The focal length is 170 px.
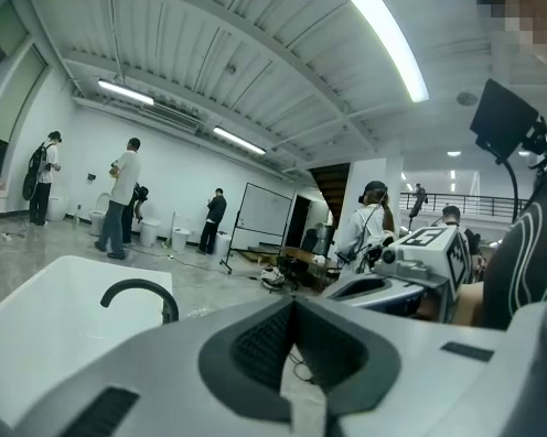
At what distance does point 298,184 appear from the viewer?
461.4 cm

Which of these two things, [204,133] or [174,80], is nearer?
[174,80]

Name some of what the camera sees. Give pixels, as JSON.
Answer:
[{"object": "spout", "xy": [140, 285]}]

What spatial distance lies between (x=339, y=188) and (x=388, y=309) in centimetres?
350.9

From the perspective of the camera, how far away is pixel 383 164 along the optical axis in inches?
94.19

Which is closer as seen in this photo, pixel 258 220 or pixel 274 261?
pixel 258 220

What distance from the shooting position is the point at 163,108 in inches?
97.04

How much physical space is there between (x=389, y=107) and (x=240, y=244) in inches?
162.86

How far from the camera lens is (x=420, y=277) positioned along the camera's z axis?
11.6 cm

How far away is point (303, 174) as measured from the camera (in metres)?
4.386

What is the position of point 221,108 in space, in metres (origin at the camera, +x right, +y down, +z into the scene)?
(-0.905, -1.804, 2.418)

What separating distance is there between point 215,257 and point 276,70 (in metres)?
3.339

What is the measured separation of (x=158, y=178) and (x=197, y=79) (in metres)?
2.238

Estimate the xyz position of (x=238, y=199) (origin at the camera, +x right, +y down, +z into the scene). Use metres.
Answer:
(-0.890, -0.475, 4.223)

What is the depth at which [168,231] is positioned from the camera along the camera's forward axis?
3.476 meters

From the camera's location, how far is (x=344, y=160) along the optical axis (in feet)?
9.197

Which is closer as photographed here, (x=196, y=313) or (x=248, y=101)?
(x=196, y=313)

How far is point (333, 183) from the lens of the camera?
3.305 m
